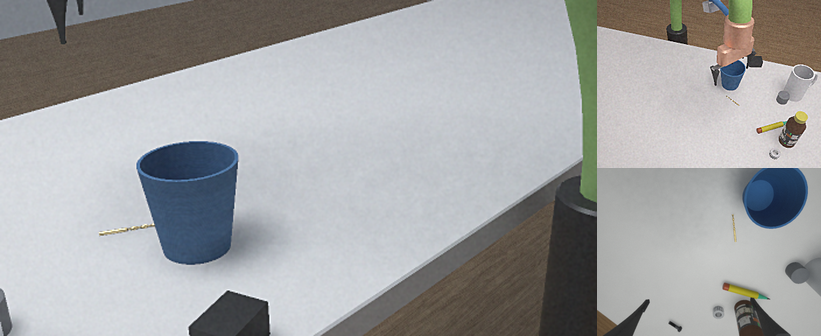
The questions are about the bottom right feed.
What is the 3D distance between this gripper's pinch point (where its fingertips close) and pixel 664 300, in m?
0.257

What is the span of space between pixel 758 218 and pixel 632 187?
0.235m

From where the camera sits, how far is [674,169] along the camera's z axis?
0.272 m

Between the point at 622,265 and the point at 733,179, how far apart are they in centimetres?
29.5

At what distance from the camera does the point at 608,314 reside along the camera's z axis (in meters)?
0.402

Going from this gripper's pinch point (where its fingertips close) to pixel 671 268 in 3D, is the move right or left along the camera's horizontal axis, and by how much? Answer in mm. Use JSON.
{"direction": "left", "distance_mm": 75}

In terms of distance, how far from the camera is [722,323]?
40.7cm

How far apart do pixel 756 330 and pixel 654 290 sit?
243mm

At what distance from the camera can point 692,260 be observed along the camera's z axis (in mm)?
340

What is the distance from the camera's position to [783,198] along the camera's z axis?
0.255 metres

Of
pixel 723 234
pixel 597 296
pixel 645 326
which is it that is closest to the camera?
pixel 723 234

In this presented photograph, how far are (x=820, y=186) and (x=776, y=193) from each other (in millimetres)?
85

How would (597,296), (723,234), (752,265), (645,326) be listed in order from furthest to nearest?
1. (645,326)
2. (597,296)
3. (752,265)
4. (723,234)

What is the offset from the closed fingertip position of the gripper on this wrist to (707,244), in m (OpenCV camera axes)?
(0.007, -0.066, 0.167)

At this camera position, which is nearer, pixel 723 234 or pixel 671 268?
pixel 723 234

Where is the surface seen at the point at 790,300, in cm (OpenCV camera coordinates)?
(19.9, 11.8, 37.5)

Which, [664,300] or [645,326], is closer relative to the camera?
[664,300]

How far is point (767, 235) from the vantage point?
315mm

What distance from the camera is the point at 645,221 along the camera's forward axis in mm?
308

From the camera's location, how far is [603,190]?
0.288 metres

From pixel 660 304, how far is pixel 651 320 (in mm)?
61

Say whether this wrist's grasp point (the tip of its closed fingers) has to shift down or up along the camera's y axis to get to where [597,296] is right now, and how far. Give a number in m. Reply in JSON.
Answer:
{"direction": "down", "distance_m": 0.062}

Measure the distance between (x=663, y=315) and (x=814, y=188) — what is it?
43.9 centimetres

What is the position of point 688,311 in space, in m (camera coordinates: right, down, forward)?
(-0.052, 0.152, 0.394)

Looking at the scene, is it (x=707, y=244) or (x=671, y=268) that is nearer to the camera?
(x=707, y=244)

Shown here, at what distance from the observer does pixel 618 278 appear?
0.360m

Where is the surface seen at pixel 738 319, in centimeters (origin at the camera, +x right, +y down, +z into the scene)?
(6.5, 14.9, 33.7)
